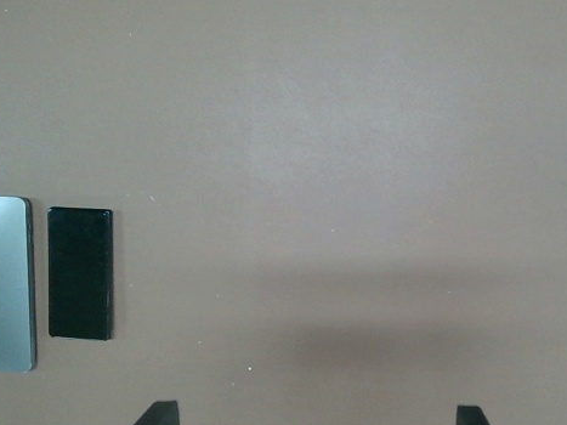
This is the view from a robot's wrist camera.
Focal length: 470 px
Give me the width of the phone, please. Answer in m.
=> 0.075
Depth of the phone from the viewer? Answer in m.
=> 0.550
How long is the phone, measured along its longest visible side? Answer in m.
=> 0.155
